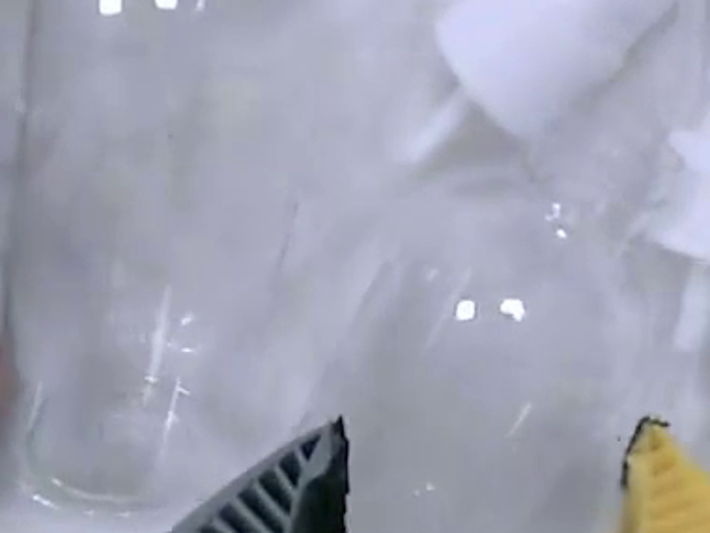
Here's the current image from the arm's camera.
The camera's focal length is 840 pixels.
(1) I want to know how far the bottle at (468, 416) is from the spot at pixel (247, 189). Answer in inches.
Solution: Approx. 2.4 inches
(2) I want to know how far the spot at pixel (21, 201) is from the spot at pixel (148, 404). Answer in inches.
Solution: Approx. 1.9 inches
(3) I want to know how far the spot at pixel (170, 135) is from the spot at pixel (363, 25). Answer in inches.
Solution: Approx. 1.7 inches
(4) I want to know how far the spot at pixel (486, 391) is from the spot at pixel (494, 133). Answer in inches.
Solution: Approx. 2.0 inches
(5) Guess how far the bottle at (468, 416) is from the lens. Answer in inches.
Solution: Approx. 6.4 inches
